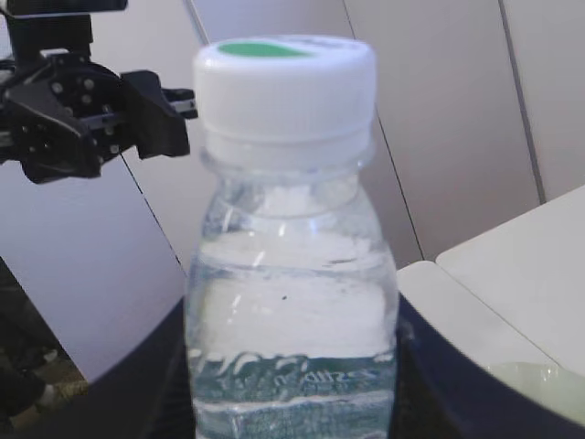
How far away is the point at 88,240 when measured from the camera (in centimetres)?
120.2

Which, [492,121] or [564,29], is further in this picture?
[492,121]

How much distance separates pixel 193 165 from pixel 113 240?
0.301 meters

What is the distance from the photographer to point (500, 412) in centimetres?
6.4

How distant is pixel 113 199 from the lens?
3.901ft

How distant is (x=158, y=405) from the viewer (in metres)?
0.067

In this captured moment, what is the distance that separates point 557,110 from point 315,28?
63.6cm

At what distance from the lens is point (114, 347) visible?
1329 millimetres

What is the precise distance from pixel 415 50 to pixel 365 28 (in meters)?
0.145

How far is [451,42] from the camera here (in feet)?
3.844

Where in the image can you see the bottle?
(288, 275)

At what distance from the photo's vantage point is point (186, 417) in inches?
2.95

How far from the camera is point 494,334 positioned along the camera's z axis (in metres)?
0.671

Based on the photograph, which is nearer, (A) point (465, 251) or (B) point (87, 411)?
(B) point (87, 411)

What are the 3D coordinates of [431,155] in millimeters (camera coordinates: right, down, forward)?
(395, -135, 1288)

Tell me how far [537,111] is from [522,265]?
0.588 metres

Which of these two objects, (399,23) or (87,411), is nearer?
(87,411)

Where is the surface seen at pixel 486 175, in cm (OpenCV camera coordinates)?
(56.5, -7.9, 132.1)
